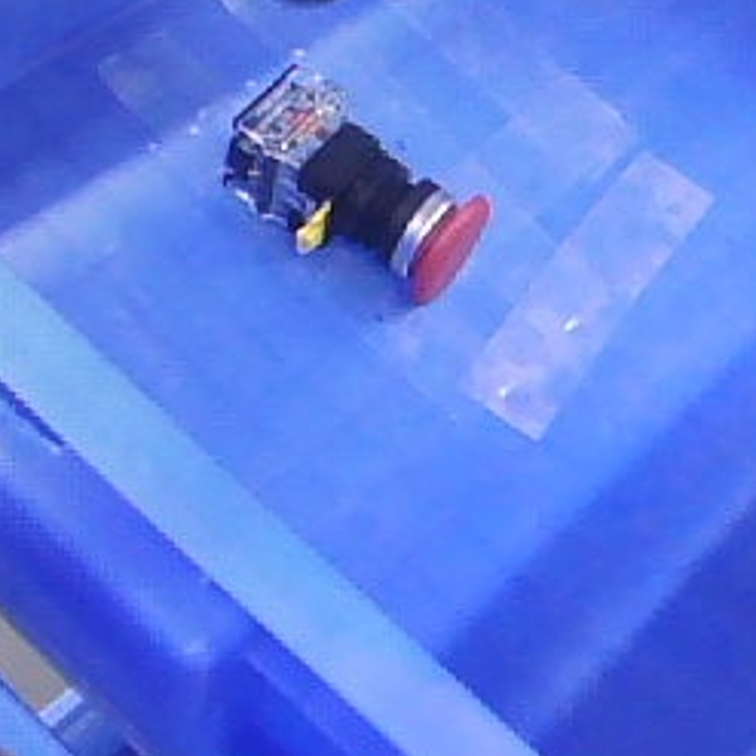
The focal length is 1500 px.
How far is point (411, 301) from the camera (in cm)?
48.3
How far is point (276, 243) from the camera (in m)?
0.482
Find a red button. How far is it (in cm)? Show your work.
Pixel: (445, 255)
Endpoints: (413, 301), (483, 197)
Apparent size = √((483 − 413)² + (301 − 197)²) = 125 px
Real size ≈ 3.9 cm
Depth = focal length × real size ÷ apparent size = 1500 × 3.9 ÷ 125 = 46.8 cm
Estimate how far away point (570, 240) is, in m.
0.515
